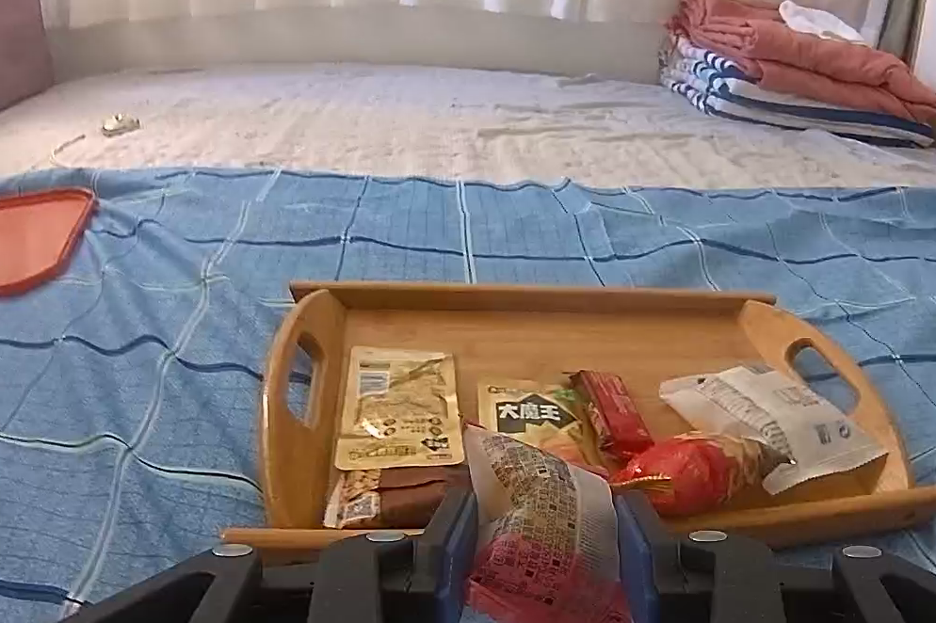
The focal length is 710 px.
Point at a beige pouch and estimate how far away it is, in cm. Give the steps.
Pixel: (397, 407)
Edges: (342, 409), (458, 409)
Apparent size = 458 - 342 = 116 px
True size ≈ 6.7 cm
Depth = focal length · true size / apparent size = 710 · 6.7 / 116 = 41.0 cm
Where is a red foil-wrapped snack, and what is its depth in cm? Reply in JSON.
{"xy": [697, 472], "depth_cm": 31.6}
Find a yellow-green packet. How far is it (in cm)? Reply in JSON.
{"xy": [527, 416], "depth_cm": 39.5}
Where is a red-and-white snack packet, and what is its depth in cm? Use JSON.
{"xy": [551, 543], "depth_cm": 14.2}
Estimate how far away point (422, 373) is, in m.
0.427
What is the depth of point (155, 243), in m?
0.552
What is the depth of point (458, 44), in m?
1.538
